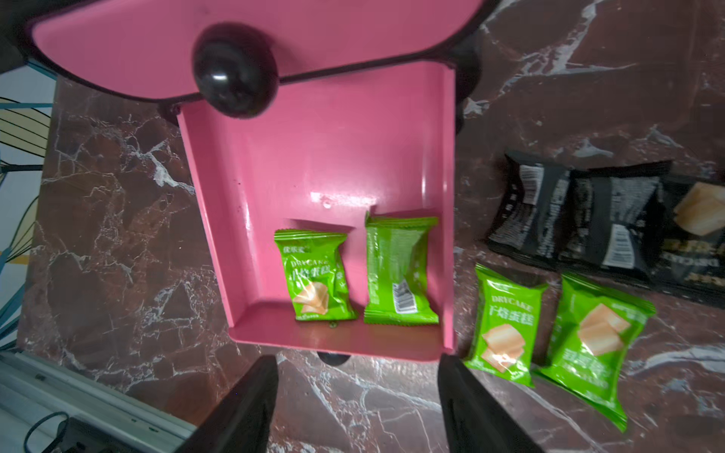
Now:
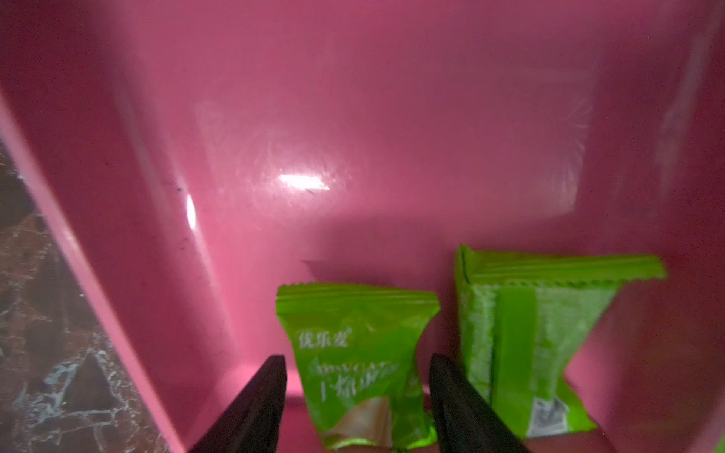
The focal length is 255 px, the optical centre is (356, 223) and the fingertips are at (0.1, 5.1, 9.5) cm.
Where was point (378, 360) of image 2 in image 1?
[318, 260]
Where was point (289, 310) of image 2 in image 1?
[280, 238]
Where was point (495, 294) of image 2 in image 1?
[376, 232]
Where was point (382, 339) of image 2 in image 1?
[320, 250]
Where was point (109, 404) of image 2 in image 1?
[188, 314]
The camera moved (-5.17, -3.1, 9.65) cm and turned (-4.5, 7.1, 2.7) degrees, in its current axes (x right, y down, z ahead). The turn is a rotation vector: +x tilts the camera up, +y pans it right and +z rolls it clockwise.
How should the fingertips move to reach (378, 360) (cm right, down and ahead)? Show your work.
Same point in image 1: (318, 260)
Lens distortion: small
With the camera's turn undone = (318, 260) rotated by (4.5, -7.1, -2.7) degrees = (287, 243)
Disparity in y = 243 - 360 = -117 px
Pixels from centre = 243 - 223 = 20 px
Depth = (focal length × move down - pixels from centre × move ahead) / disparity = (255 × (-3.1) - 20 × 9.65) / (-117) = (-790.5 - 193) / (-117) = -983.5 / (-117) = 8.4 cm
Right of the camera ≈ 0.7 cm
Down from the camera ≈ 4.2 cm
From the fingertips = (right, down, depth) - fingertips = (0.7, 4.2, 8.4) - (0.1, 5.1, 9.5) = (0.6, -0.9, -1.1) cm
If I closed now, would that point be between the fingertips? maybe
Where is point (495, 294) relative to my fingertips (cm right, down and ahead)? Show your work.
Same point in image 1: (376, 232)
Lens distortion: small
With the camera's turn undone = (376, 232) rotated by (4.5, -7.1, -2.7) degrees = (344, 212)
Disparity in x = 344 - 495 = -151 px
Pixels from centre = 344 - 356 = -12 px
Depth = (focal length × move right - pixels from centre × move ahead) / disparity = (255 × (-5.17) - (-12) × 9.65) / (-151) = (-1318.35 - (-115.8)) / (-151) = -1202.55 / (-151) = 8.0 cm
Right of the camera = (x - centre x) × depth / focal length = (495 - 356) × 8.0 / 255 = 4.4 cm
Down from the camera = (y - centre y) × depth / focal length = (294 - 223) × 8.0 / 255 = 2.2 cm
From the fingertips = (right, down, depth) - fingertips = (4.4, 2.2, 8.0) - (0.1, 5.1, 9.5) = (4.3, -2.9, -1.5) cm
If I closed now, would that point be between the fingertips? no
